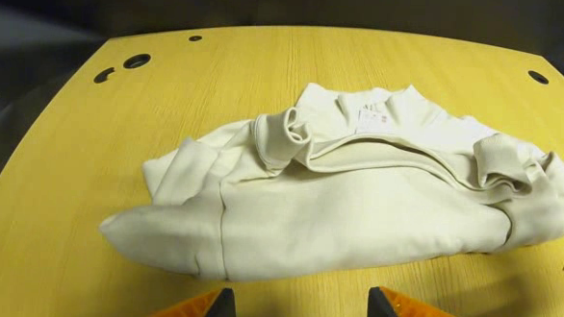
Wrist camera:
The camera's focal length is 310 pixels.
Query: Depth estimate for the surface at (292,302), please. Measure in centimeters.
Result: 22.6 centimeters
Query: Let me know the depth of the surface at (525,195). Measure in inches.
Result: 9.2 inches
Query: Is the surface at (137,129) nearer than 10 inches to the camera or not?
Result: No
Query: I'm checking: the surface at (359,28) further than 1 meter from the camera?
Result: No
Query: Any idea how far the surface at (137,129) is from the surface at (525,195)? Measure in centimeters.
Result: 46.6 centimeters
